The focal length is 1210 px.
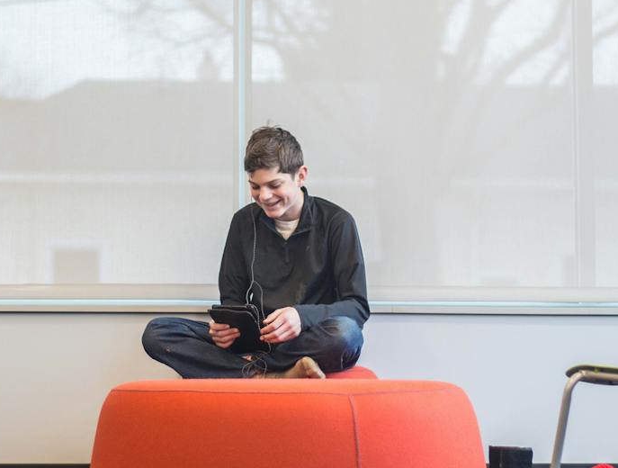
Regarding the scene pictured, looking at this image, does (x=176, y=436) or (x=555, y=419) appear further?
(x=555, y=419)

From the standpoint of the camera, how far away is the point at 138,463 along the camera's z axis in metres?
3.39

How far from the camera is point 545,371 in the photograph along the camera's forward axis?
4.47 meters

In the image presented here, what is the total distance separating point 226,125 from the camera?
4.49 metres

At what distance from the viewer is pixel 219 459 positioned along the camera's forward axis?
10.9ft

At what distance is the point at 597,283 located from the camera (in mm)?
4569

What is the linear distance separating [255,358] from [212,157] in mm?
889

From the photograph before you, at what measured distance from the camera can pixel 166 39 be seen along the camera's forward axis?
450cm

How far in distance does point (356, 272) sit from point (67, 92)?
131 centimetres

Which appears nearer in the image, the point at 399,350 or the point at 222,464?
the point at 222,464

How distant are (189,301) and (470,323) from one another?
3.38 ft

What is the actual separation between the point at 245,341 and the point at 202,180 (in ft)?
2.65

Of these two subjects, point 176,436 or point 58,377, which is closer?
point 176,436

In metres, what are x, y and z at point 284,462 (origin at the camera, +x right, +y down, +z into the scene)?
(-0.07, 0.61, 3.29)

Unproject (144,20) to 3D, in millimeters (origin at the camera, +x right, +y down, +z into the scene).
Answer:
(-619, -803, 4503)

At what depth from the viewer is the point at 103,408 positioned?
11.8ft

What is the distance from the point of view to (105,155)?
447 centimetres

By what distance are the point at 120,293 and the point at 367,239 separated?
93cm

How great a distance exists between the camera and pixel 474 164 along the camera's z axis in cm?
455

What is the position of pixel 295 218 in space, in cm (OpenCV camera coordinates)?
(-5, -5, 415)

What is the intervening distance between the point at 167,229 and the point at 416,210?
925mm
